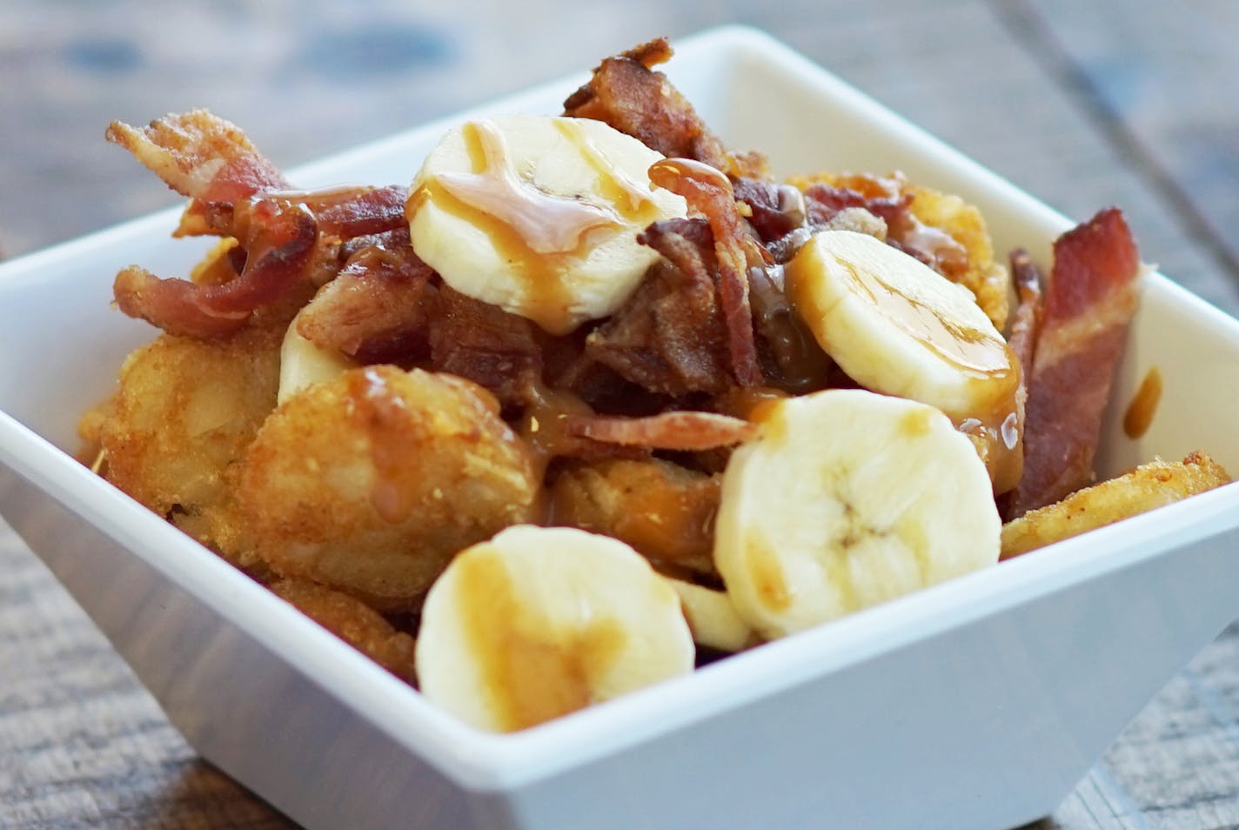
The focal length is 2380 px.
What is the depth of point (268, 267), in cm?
27.1
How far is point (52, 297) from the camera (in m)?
0.303
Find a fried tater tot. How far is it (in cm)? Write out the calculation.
Pixel: (382, 482)
Edges: (240, 512), (528, 452)
Apparent span = sqrt((528 - 240)^2 + (512 - 452)^2) = 294 px
True span ≈ 3.1 cm
Distance from the camera = focal length * true span / apparent span = 2380 * 3.1 / 294 = 25.1 cm
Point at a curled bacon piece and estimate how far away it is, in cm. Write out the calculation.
Pixel: (1077, 357)
Edges: (1042, 505), (1109, 208)
Apparent span = sqrt((1109 - 1042)^2 + (505 - 208)^2) = 304 px
True span ≈ 3.8 cm
Distance from the camera = focal length * true span / apparent span = 2380 * 3.8 / 304 = 29.8 cm
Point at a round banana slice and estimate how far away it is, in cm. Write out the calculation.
Pixel: (847, 508)
Edges: (713, 552), (984, 466)
Apparent span = sqrt((984 - 713)^2 + (552 - 466)^2) = 284 px
True span ≈ 3.0 cm
Distance from the camera = focal length * true span / apparent span = 2380 * 3.0 / 284 = 25.1 cm
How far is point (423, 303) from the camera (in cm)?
26.8
